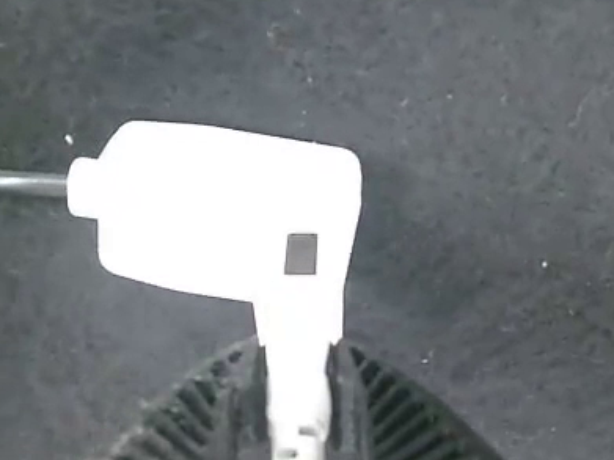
Which one's further back, the point at [253, 212] or the point at [460, 421]?
The point at [253, 212].
Is the point at [515, 244] located more distant from the camera compared to the point at [156, 352]? Write 1 for yes and 0 for no.
0
Distance of the point at [131, 346] relative to the point at [515, 244] (inches)? Roughly is fine.
Around 4 in.
Determine the distance from the point at [303, 354] to the point at [253, 212]. [inches] Roughly is fine.
Around 1 in.
Along the viewing direction, how far away is the point at [388, 443] (inches)? Roughly is fine.
Around 4 in.
With the point at [303, 354] as zero, what's the depth of the point at [131, 346] (inches)? Roughly is fine.
Around 2 in.
